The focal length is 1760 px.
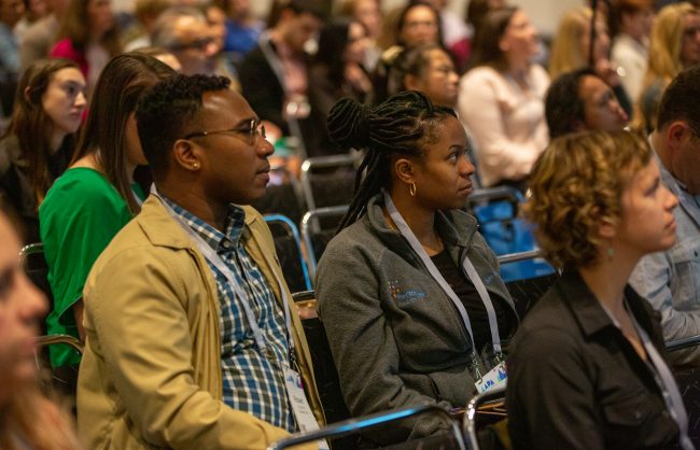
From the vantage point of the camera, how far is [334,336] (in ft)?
14.9

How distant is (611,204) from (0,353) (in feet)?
5.20

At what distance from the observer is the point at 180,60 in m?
8.45

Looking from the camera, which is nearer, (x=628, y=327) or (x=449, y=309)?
(x=628, y=327)

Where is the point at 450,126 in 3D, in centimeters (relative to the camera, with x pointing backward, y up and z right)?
(-493, 28, 28)

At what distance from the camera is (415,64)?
8435 millimetres

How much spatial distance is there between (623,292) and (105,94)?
221cm

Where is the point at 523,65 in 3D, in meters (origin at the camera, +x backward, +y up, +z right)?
(-9.87, 0.89, 0.97)

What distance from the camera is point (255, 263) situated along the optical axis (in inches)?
178

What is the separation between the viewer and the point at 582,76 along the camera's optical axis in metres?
7.42

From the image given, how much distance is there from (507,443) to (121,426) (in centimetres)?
88

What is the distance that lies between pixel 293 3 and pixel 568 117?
4404 millimetres

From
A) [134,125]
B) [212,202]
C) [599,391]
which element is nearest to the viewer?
[599,391]

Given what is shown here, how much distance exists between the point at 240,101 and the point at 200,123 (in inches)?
6.3

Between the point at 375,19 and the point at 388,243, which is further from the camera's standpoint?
the point at 375,19

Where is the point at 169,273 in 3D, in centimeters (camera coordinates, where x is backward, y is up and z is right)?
(-396, -11, -40)

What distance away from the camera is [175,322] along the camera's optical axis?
3.89 meters

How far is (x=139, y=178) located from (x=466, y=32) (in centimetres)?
954

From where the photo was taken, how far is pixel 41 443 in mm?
2859

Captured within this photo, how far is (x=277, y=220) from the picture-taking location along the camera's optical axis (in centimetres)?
667

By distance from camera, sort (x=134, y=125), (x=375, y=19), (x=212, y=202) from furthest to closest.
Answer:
(x=375, y=19), (x=134, y=125), (x=212, y=202)

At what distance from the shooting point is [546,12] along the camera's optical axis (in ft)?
63.9

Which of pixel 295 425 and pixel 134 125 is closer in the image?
pixel 295 425
